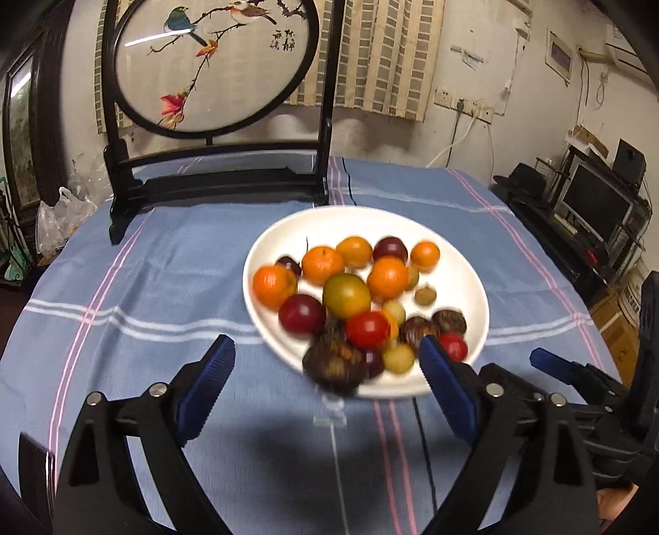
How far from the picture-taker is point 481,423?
55 mm

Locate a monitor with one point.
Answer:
[593,202]

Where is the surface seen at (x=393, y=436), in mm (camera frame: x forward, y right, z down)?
(160, 53, 128)

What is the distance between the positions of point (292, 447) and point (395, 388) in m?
0.086

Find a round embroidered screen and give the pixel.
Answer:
[214,66]

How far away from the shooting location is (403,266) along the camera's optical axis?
0.774 ft

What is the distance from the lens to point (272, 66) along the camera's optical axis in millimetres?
257

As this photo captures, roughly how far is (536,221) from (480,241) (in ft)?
2.694

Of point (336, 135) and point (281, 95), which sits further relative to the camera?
point (336, 135)

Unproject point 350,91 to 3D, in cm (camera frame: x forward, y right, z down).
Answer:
(78.8, 9.3, -68.6)

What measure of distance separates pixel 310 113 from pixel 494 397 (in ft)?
3.461

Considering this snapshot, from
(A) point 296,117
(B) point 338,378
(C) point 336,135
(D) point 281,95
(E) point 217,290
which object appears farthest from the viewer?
(C) point 336,135

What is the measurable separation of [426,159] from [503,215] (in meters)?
0.707

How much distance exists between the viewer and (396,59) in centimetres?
63.2

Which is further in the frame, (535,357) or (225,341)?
(535,357)

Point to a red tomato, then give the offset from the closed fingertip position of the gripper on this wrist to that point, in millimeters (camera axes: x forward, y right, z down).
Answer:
(367, 329), offset (29, 27, 3)

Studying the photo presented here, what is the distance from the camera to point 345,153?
1006 mm

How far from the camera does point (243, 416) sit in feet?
0.532

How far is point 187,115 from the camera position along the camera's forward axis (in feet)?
0.868

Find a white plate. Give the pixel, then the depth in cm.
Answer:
(461, 263), 28.0 cm

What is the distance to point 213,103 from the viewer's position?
267 millimetres
